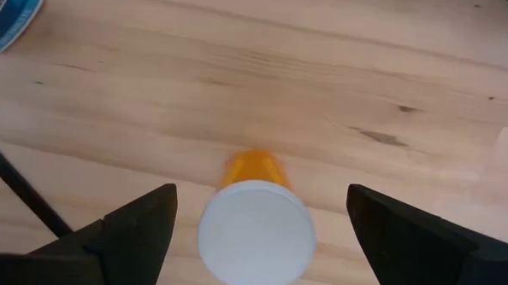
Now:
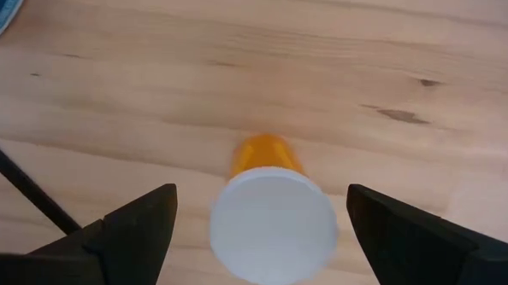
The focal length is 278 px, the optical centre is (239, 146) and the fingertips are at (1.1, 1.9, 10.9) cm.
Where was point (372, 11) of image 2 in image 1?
[359, 43]
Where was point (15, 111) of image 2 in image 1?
[18, 116]
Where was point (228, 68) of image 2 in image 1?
[223, 87]
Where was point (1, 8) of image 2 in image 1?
[14, 20]
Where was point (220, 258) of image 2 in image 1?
[206, 263]
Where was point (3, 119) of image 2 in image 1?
[6, 124]
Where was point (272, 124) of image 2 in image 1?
[262, 140]
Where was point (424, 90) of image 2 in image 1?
[404, 116]
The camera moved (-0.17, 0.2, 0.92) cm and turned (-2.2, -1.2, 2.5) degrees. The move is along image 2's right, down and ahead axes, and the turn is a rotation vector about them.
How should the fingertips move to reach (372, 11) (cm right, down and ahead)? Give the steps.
In image 1: (359, 43)
Lens distortion: small, but the parallax is too slight for a reliable depth
Depth ≈ 13.3 cm
Right of the camera = (x - centre x) · depth / focal length = (372 - 239) · 13.3 / 278 = 6.4 cm
Down from the camera = (y - centre y) · depth / focal length = (11 - 146) · 13.3 / 278 = -6.5 cm
From the fingertips = (right, down, depth) - fingertips = (6.4, -6.5, 13.3) - (1.1, 1.9, 10.9) = (5.3, -8.4, 2.4) cm
Between the fingers? no
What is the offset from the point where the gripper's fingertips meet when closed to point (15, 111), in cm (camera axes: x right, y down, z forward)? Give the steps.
In image 1: (18, 116)
Lens distortion: small
Without the rotation = (18, 116) rotated by (2.2, 1.2, -2.5) degrees = (25, 115)
Shift in x = 25 - 15 = 10 px
Pixels from centre = 25 - 239 = -214 px
Depth = (focal length · move right - pixels from centre · move ahead) / shift = (278 · (-0.17) - (-214) · 0.92) / 10 = (-47.26 - (-196.88)) / 10 = 149.62 / 10 = 15.0 cm
Right of the camera = (x - centre x) · depth / focal length = (15 - 239) · 15.0 / 278 = -12.1 cm
Down from the camera = (y - centre y) · depth / focal length = (111 - 146) · 15.0 / 278 = -1.9 cm
From the fingertips = (right, down, depth) - fingertips = (-12.1, -1.9, 15.0) - (1.1, 1.9, 10.9) = (-13.2, -3.8, 4.1) cm
Between the fingers? no
